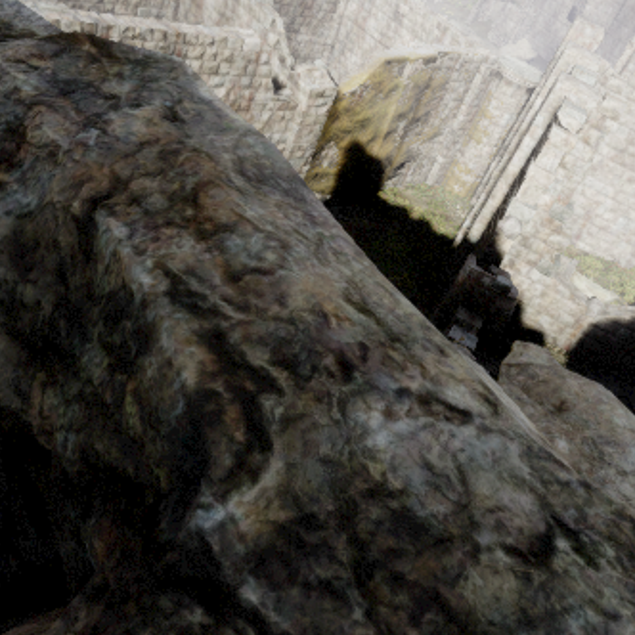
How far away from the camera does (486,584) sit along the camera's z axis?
1.19 metres

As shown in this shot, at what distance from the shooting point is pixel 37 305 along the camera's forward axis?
1743 millimetres

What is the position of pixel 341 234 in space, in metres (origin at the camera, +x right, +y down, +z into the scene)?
(0.07, -0.24, 1.83)

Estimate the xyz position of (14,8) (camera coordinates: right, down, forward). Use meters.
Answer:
(-1.33, -1.34, 2.80)

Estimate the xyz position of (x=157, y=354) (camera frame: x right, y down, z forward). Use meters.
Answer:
(-0.37, 0.09, 1.42)

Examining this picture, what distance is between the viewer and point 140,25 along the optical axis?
17424 mm

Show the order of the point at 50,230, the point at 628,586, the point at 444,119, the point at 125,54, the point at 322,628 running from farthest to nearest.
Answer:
1. the point at 444,119
2. the point at 125,54
3. the point at 50,230
4. the point at 628,586
5. the point at 322,628

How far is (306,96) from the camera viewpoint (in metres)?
22.1

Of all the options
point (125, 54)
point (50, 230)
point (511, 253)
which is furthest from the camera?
point (511, 253)

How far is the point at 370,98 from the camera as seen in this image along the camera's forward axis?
24306 millimetres

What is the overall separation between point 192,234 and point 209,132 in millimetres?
493

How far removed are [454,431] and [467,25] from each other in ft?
255

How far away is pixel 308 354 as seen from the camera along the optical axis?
1439 mm

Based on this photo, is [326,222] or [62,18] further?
[62,18]

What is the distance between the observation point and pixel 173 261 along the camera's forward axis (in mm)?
1574

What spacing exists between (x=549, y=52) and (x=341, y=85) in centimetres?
5208

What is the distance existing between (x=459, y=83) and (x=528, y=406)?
2520 cm

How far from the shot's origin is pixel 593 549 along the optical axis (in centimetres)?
133

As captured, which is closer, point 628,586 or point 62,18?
point 628,586

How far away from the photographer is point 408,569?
3.88 feet

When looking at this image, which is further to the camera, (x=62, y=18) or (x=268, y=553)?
(x=62, y=18)

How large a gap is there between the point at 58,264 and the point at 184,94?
772 mm

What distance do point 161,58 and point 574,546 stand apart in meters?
2.10
